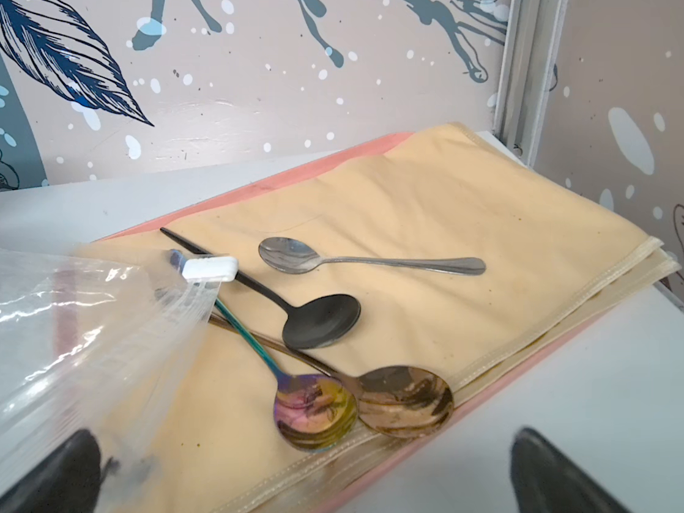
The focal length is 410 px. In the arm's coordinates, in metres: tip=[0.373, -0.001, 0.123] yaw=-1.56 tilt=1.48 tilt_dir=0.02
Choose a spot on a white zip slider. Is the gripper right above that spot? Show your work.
White zip slider: pixel (211, 268)
Spot straight below the gripper: below the picture
Offset right in the picture ≈ -0.056 m
Offset up in the picture ≈ 0.132 m
Picture right, in the arm's axes = (cos(yaw), sin(yaw)) = (cos(-1.56), sin(-1.56)) = (0.011, -1.000)
Picture up, in the arm's axes = (-sin(yaw), cos(yaw)) = (1.000, 0.011)
Move = offset right * picture right + offset up * picture up = -0.056 * (0.011, -1.000) + 0.132 * (1.000, 0.011) = (0.131, 0.057) m
New position = tip + move = (0.373, -0.001) + (0.131, 0.057) = (0.504, 0.056) m
Distance to move = sqrt(0.131^2 + 0.057^2) = 0.143 m
Lined up (within 0.02 m)? 0.143 >= 0.02, so no
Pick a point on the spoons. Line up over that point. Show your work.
Spoons: pixel (321, 323)
Spot straight below the gripper: below the picture
Offset right in the picture ≈ 0.006 m
Offset up in the picture ≈ 0.128 m
Picture right, in the arm's axes = (cos(yaw), sin(yaw)) = (cos(-1.56), sin(-1.56)) = (0.011, -1.000)
Picture up, in the arm's axes = (-sin(yaw), cos(yaw)) = (1.000, 0.011)
Move = offset right * picture right + offset up * picture up = 0.006 * (0.011, -1.000) + 0.128 * (1.000, 0.011) = (0.128, -0.005) m
New position = tip + move = (0.373, -0.001) + (0.128, -0.005) = (0.501, -0.006) m
Distance to move = sqrt(0.128^2 + (-0.005)^2) = 0.128 m
Lined up before moving (within 0.02 m)? 0.128 >= 0.02, so no
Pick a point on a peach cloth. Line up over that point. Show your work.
Peach cloth: pixel (473, 206)
Spot straight below the gripper: below the picture
Offset right in the picture ≈ 0.139 m
Offset up in the picture ≈ 0.248 m
Picture right, in the arm's axes = (cos(yaw), sin(yaw)) = (cos(-1.56), sin(-1.56)) = (0.011, -1.000)
Picture up, in the arm's axes = (-sin(yaw), cos(yaw)) = (1.000, 0.011)
Move = offset right * picture right + offset up * picture up = 0.139 * (0.011, -1.000) + 0.248 * (1.000, 0.011) = (0.250, -0.136) m
New position = tip + move = (0.373, -0.001) + (0.250, -0.136) = (0.623, -0.137) m
Distance to move = sqrt(0.250^2 + (-0.136)^2) = 0.285 m
Lined up before moving (within 0.02 m)? 0.285 >= 0.02, so no
